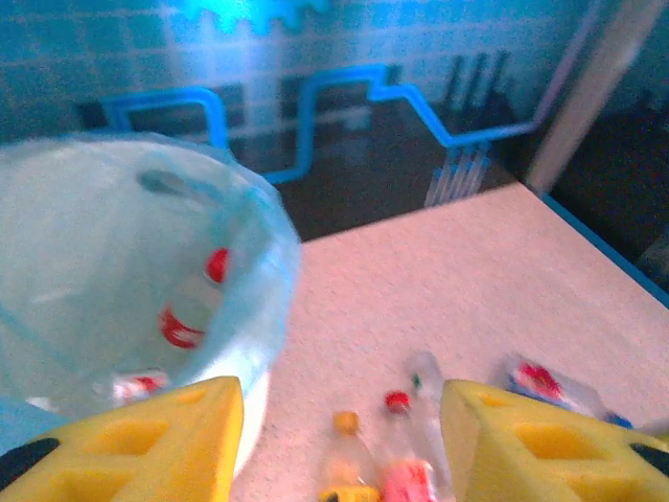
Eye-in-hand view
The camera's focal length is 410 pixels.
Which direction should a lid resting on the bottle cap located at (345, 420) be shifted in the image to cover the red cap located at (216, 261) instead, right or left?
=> Left.
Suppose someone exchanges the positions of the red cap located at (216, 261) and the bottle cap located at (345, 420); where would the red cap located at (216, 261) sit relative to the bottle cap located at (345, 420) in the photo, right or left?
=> Right.
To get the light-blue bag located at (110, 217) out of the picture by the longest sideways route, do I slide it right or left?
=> Right.
